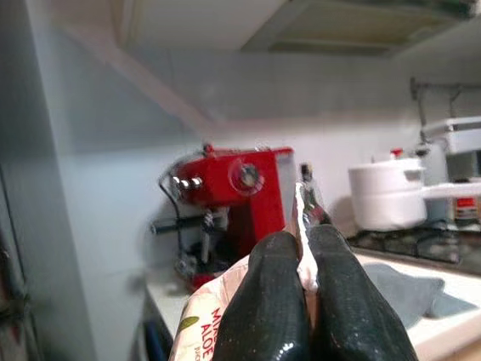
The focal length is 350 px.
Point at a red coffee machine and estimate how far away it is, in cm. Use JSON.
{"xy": [233, 183], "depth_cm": 67.0}
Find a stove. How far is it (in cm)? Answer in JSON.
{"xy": [427, 250], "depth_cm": 73.7}
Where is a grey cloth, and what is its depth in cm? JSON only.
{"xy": [416, 298], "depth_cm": 48.7}
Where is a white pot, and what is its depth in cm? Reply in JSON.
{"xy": [390, 195], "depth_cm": 85.0}
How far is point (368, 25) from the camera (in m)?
0.870
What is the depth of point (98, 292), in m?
0.772
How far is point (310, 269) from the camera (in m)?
0.069
